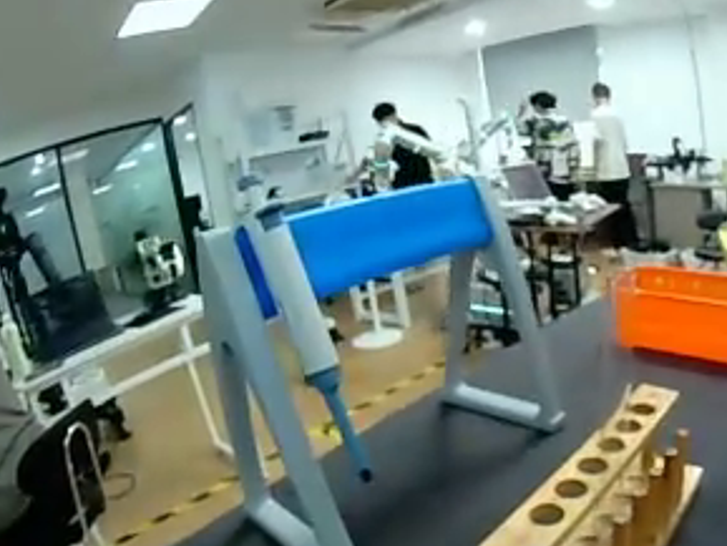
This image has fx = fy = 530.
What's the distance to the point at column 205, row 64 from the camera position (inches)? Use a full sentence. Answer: The camera sees the point at column 205, row 64 at a depth of 178.9 in.
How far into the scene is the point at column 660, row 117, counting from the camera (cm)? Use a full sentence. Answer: The estimated depth of the point at column 660, row 117 from the camera is 482.1 cm.
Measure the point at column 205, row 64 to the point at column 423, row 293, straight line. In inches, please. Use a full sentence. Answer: The distance of the point at column 205, row 64 from the point at column 423, row 293 is about 114.7 in.
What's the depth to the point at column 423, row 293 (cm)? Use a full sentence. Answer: Measured from the camera, the point at column 423, row 293 is 431.3 cm away.
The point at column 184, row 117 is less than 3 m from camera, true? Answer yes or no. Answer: no
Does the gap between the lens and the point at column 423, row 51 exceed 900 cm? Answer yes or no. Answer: no
